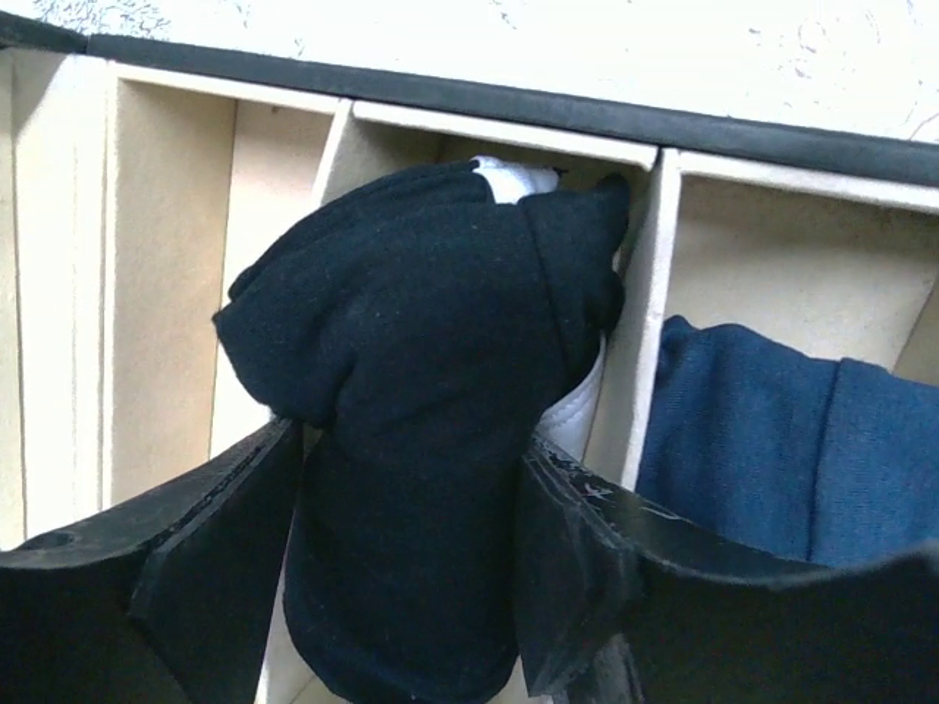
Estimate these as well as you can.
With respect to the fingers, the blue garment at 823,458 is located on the right.
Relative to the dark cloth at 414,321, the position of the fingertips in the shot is lower.
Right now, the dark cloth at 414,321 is 5cm from the gripper tips.
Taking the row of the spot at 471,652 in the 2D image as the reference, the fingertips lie above it.
